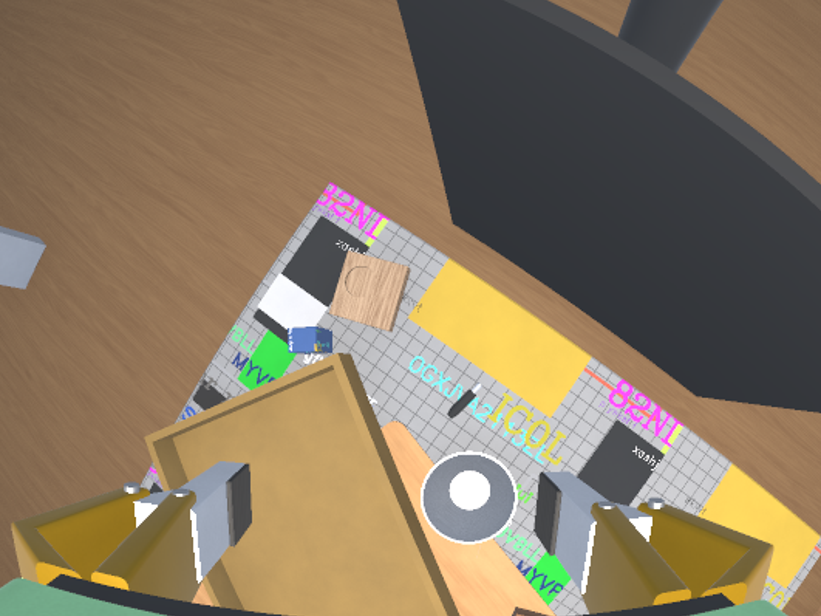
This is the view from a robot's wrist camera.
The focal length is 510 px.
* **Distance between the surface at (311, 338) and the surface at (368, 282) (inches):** 3.2
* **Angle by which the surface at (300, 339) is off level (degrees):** 0
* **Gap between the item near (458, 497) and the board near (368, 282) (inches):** 5.2
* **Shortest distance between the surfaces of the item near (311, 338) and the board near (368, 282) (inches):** 0.6
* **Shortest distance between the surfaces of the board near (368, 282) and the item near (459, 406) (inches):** 3.7
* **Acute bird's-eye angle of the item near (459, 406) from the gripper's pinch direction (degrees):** 48
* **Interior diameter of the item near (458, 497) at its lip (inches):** 3.3
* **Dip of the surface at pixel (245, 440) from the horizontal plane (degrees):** 0
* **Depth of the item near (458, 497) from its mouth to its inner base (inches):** 1.3
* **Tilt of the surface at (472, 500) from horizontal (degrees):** 2
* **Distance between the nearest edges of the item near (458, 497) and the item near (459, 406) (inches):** 1.6
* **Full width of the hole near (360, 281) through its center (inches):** 1.2
